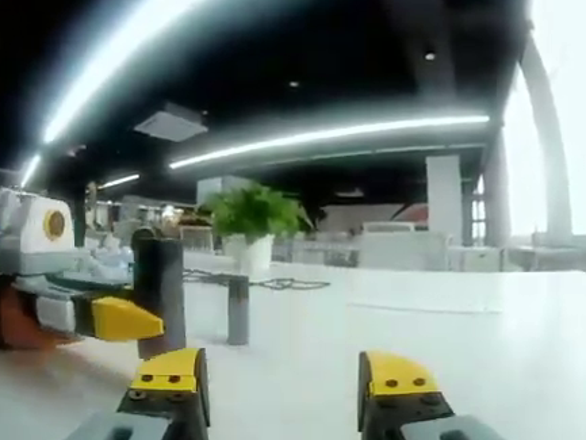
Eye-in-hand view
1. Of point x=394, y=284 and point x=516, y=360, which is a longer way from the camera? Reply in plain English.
Of point x=394, y=284 and point x=516, y=360, the more remote from the camera is point x=394, y=284.
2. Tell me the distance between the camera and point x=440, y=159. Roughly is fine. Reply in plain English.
From the look of it, point x=440, y=159 is 4.4 m from the camera.
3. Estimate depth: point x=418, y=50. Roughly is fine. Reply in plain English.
The distance from the camera to point x=418, y=50 is 2.3 m.
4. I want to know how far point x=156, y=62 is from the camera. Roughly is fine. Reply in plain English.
From the viewpoint of this photo, point x=156, y=62 is 2.5 m away.
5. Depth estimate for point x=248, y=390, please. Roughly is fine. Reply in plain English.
The camera sees point x=248, y=390 at a depth of 0.2 m.
